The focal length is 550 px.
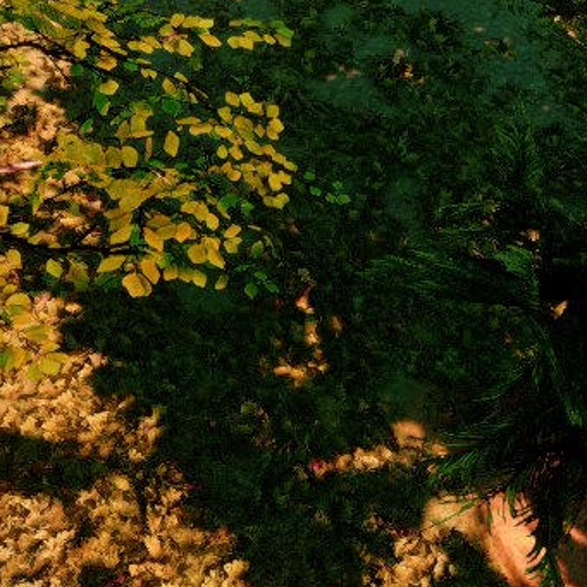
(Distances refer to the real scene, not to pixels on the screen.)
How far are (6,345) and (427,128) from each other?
8684mm

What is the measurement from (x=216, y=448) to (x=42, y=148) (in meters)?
6.79

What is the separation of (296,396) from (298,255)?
8.87 feet

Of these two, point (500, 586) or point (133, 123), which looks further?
point (500, 586)

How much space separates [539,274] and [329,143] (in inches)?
306

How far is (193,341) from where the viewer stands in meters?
8.36

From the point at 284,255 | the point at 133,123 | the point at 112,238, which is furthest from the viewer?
the point at 284,255

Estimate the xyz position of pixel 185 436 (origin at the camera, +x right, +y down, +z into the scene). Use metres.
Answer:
(-1.44, 1.91, 7.37)

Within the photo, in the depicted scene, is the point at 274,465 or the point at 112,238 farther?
the point at 274,465

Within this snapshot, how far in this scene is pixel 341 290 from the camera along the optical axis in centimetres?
935

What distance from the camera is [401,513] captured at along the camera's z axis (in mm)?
6711

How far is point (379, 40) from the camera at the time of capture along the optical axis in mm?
12482

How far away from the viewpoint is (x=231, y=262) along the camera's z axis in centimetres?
929

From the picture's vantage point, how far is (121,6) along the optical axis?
197 inches

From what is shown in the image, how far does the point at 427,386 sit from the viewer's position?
8.01 m

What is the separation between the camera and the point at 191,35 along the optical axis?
41.1 ft

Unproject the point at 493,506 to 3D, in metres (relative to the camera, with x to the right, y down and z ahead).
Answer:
(2.56, 2.73, 6.95)

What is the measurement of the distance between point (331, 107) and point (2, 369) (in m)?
7.91

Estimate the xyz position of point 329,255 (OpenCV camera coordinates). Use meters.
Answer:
(0.63, -0.64, 9.48)

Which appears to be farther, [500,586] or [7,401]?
[7,401]

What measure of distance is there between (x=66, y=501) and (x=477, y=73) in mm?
11687

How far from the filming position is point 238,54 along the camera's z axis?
479 inches

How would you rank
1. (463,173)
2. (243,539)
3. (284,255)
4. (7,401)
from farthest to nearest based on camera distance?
(463,173) > (284,255) > (7,401) > (243,539)
